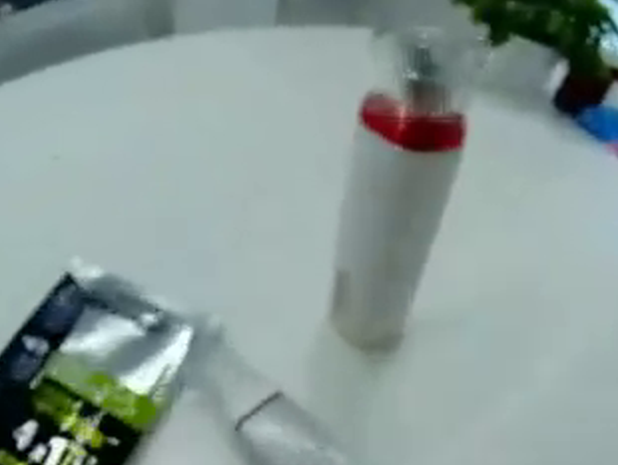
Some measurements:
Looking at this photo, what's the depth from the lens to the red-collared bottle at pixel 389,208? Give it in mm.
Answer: ~174 mm
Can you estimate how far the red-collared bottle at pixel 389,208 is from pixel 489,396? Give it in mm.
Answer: ~123 mm
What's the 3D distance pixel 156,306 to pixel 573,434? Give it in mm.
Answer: ~256 mm
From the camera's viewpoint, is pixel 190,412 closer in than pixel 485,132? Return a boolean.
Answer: true
